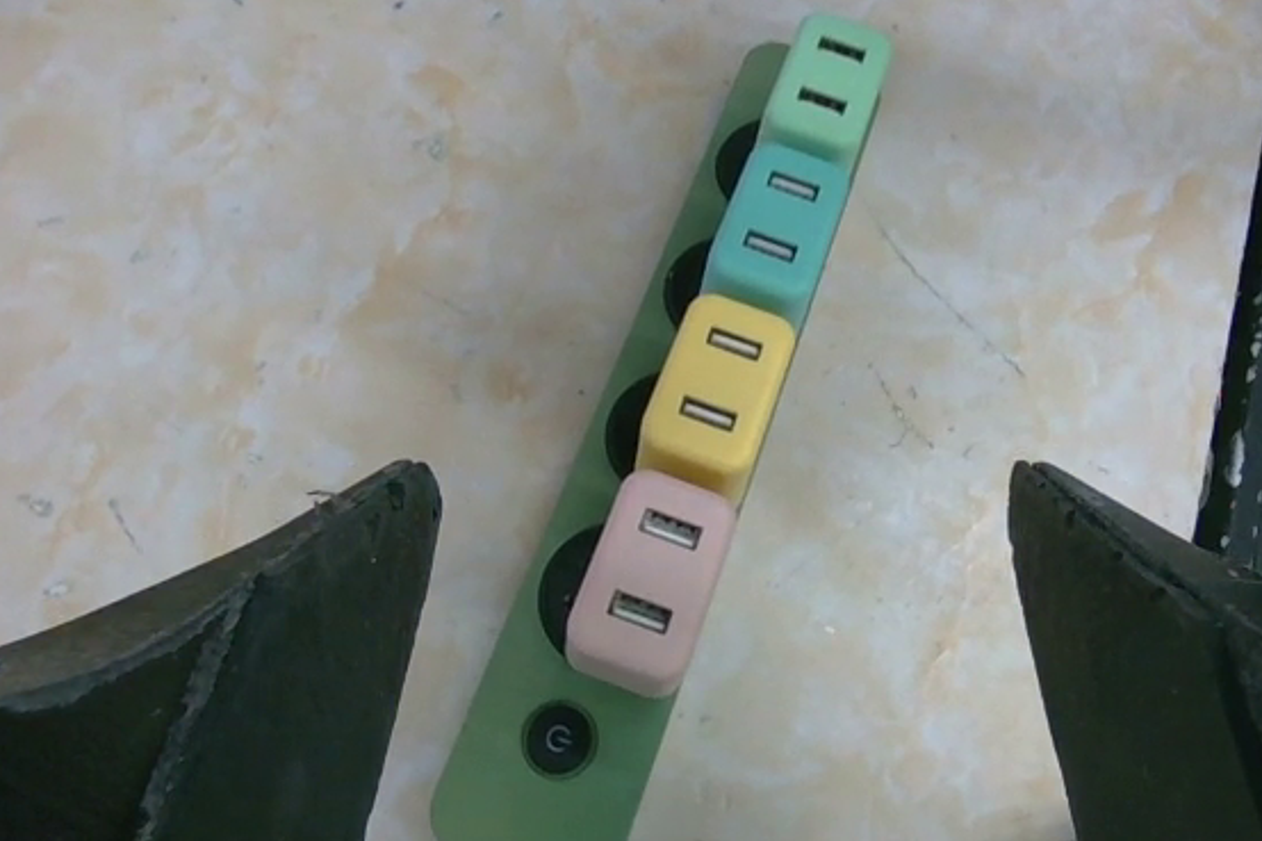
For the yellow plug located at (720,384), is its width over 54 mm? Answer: no
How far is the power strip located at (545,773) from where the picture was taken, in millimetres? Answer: I'd estimate 226 mm.
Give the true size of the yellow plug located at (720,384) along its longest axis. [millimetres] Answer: 42 mm.
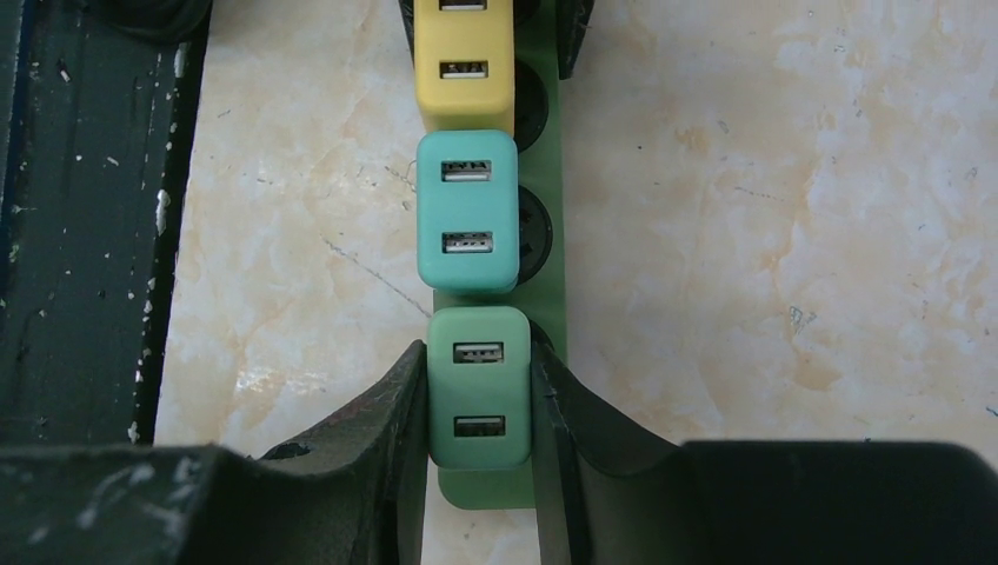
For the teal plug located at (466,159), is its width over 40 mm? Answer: no
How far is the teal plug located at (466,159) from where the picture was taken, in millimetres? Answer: I'd estimate 126 mm.
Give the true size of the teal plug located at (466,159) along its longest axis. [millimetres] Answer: 40 mm.
